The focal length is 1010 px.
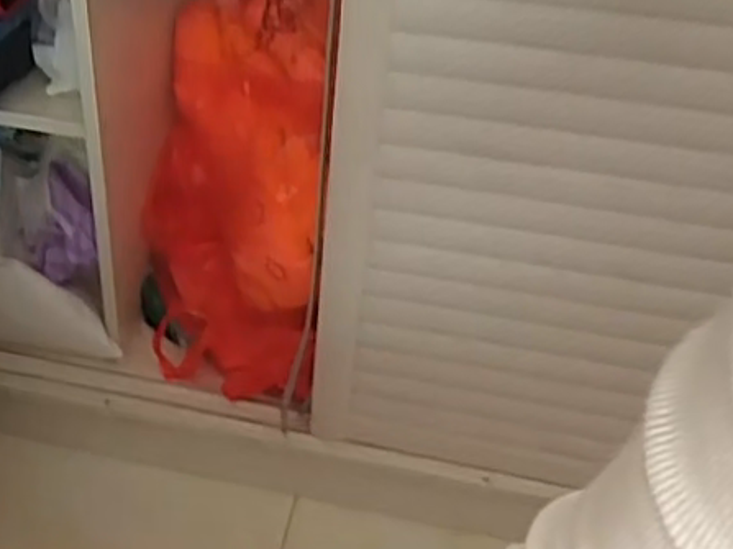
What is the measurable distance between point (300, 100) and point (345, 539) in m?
0.601

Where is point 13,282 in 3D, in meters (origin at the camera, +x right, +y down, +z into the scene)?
(-0.487, 0.011, 1.347)

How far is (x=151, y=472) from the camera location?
1394 mm

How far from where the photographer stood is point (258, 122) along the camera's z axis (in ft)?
4.258

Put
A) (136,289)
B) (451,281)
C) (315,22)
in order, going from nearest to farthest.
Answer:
1. (451,281)
2. (315,22)
3. (136,289)

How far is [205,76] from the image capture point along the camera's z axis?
1358 mm

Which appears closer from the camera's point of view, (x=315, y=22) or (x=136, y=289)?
(x=315, y=22)

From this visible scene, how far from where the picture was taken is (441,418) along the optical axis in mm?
1307

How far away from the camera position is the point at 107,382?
4.484ft

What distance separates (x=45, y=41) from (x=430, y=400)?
2.127 ft

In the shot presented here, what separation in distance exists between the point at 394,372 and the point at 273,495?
0.271 meters

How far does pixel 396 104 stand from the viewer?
1055 millimetres

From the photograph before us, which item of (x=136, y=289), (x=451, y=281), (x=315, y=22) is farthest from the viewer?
(x=136, y=289)

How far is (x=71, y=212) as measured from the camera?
4.347 feet

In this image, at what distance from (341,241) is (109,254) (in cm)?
44.3

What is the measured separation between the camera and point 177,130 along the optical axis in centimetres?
147.2

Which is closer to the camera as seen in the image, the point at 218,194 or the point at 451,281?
the point at 451,281

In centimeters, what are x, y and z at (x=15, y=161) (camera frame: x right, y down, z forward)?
(-52.8, -16.9, 147.8)

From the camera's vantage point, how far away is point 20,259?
1397 millimetres

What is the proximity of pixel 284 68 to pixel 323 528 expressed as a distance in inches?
24.65

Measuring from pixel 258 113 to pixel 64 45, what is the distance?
251 millimetres

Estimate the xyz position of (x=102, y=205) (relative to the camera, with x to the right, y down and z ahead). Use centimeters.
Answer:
(-37.7, -9.7, 141.0)
